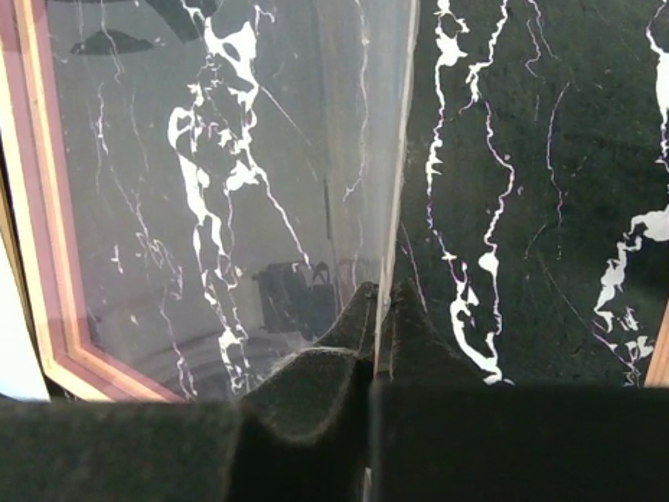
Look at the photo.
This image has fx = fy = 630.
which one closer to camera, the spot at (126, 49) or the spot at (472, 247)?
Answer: spot at (472, 247)
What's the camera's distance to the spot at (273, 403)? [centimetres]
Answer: 8.0
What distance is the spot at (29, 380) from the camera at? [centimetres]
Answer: 45.2
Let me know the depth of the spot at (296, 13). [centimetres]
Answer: 21.7
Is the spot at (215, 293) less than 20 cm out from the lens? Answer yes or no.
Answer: no
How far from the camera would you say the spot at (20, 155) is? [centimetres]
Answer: 32.9
